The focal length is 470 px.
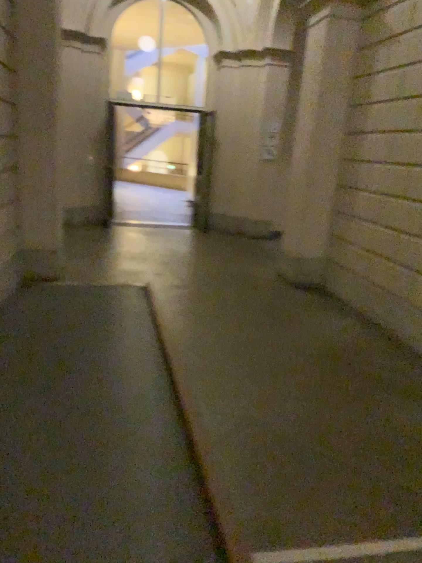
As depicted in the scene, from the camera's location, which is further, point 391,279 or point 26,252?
point 26,252

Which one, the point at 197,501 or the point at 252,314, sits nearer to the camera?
the point at 197,501

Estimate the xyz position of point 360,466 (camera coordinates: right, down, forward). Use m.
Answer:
(0.75, 0.93, 2.39)

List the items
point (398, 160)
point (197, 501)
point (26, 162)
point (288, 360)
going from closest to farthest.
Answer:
point (197, 501) < point (288, 360) < point (398, 160) < point (26, 162)

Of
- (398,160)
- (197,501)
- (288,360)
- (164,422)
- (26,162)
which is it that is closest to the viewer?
(197,501)

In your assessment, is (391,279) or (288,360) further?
(391,279)

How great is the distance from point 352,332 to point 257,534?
2.62m

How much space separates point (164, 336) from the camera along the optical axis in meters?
3.59

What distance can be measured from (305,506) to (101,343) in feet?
5.36

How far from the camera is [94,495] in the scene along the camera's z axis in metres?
1.58

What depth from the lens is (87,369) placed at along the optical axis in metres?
2.65

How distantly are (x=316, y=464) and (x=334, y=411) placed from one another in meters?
0.56

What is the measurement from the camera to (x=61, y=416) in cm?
211

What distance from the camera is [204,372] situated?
3.25 meters

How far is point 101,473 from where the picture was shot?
170cm

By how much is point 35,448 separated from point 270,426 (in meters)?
1.32

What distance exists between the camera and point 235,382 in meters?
3.13

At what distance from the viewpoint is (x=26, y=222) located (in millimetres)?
4642

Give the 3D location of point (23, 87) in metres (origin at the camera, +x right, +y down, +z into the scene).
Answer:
(-1.71, -1.77, 4.30)

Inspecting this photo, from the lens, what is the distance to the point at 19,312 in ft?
12.2

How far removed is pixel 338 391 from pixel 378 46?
340 centimetres

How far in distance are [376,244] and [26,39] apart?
3.74 meters

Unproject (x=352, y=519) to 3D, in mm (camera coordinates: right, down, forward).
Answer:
(601, 1014, 2030)
